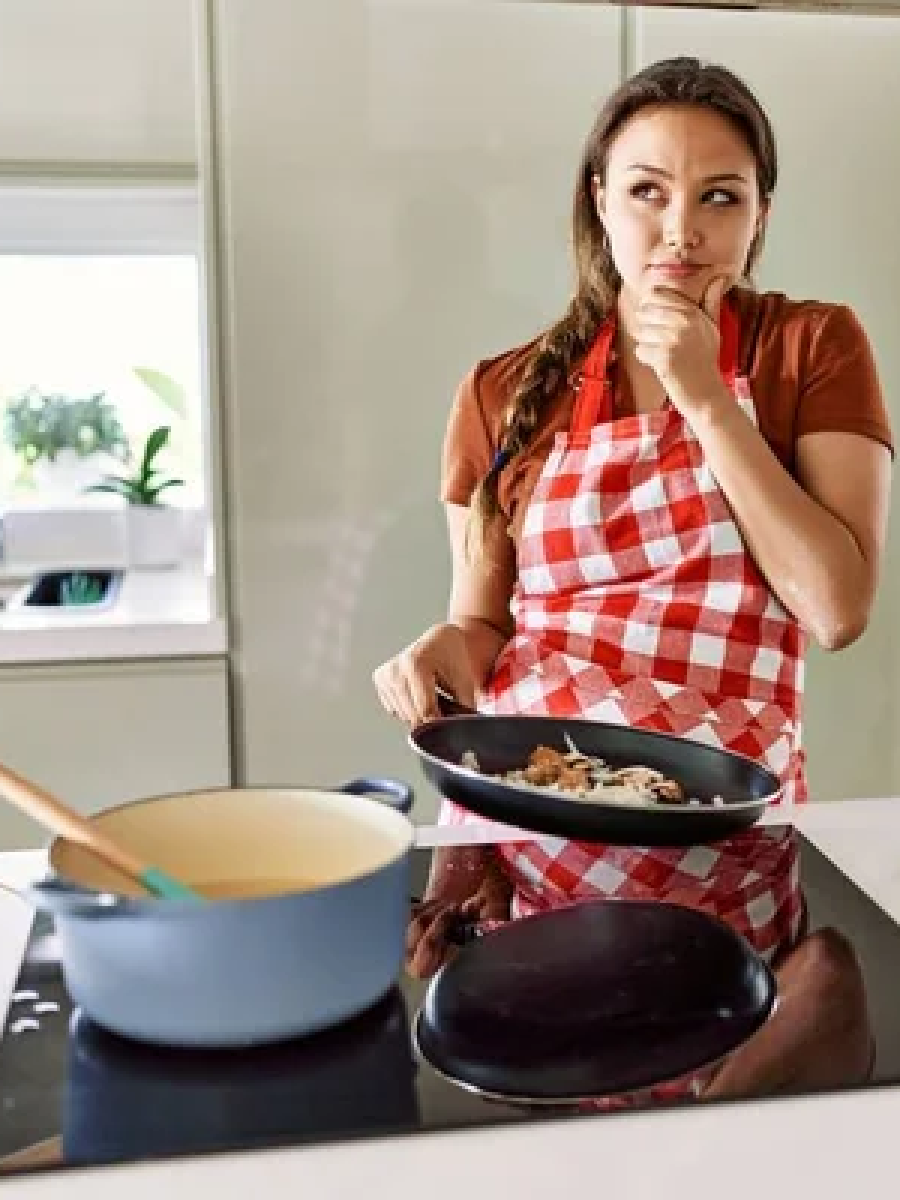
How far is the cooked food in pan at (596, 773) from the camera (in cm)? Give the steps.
Opposite edges: (463, 754), (700, 799)
True size ≈ 15.7 cm
Size in pixels = sqrt((700 - 463)^2 + (799 - 754)^2) = 241 px
Focal length ≈ 1580 px
Depth = focal length * true size / size in pixels = 1580 * 15.7 / 241 = 102.9 cm
